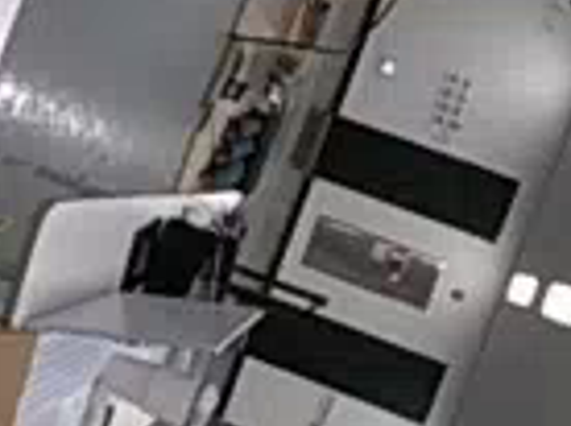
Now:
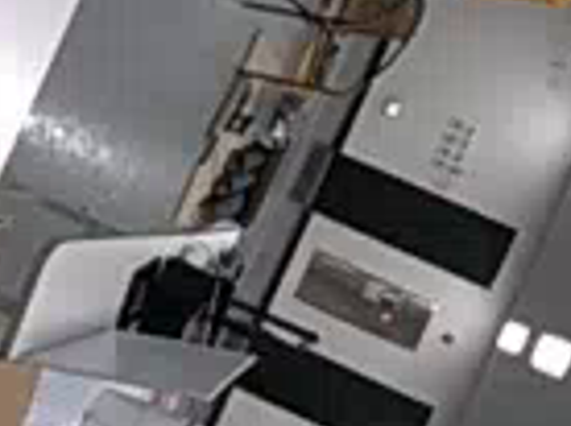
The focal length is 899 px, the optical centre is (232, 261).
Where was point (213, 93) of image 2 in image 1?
[205, 59]
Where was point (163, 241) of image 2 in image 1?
[163, 202]
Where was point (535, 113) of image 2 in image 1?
[532, 62]
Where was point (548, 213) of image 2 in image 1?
[550, 162]
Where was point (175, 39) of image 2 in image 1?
[163, 5]
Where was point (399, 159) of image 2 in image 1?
[397, 117]
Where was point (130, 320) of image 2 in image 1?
[134, 282]
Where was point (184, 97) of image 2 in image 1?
[175, 65]
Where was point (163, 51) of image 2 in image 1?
[152, 18]
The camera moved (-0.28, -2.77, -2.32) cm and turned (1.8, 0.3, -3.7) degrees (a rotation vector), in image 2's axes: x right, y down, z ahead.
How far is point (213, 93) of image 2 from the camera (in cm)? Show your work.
In image 1: (205, 59)
Lens distortion: small
Without the rotation = (205, 59) rotated by (-1.8, -0.3, 3.7) degrees = (213, 87)
Disparity in y = 87 - 93 = -6 px, too small to triangulate
Estimated depth ≈ 433.4 cm
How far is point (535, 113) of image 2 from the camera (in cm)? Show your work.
In image 1: (532, 62)
Lens distortion: small
Without the rotation = (532, 62) rotated by (-1.8, -0.3, 3.7) degrees = (536, 111)
Disparity in y = 111 - 113 = -2 px, too small to triangulate
Estimated depth ≈ 973.7 cm
